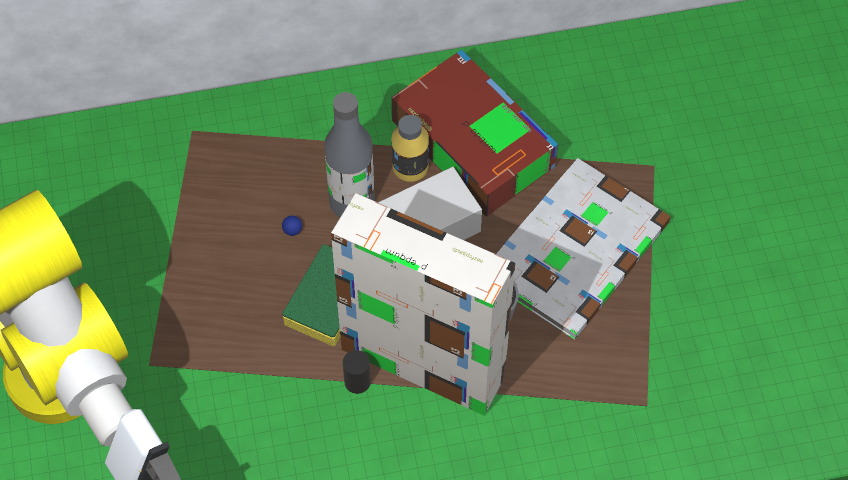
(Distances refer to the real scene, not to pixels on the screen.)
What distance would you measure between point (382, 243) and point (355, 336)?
24.3 centimetres

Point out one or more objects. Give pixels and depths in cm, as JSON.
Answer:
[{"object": "ball", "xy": [291, 225], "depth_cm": 228.4}, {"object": "cylinder", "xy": [356, 371], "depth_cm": 214.7}]

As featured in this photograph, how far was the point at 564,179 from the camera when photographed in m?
2.329

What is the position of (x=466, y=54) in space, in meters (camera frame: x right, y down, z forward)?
(0.057, -0.250, 2.378)

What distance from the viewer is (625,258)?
2.270m

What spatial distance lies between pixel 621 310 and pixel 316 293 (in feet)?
1.274

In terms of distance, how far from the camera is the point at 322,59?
2.704 meters

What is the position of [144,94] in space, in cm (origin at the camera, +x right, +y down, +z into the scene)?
(-42.5, -22.1, 268.9)

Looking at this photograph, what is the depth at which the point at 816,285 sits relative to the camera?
2.270 m

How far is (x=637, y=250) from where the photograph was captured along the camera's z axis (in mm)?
2276

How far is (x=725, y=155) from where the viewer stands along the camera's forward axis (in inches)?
93.21

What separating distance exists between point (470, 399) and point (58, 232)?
0.608 meters

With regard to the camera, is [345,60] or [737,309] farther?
[345,60]

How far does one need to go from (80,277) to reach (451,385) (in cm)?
50.8

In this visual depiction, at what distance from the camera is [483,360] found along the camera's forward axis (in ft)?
6.719

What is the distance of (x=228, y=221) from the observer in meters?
2.315

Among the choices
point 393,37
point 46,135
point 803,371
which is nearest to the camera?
point 803,371

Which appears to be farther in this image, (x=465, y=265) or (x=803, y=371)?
(x=803, y=371)
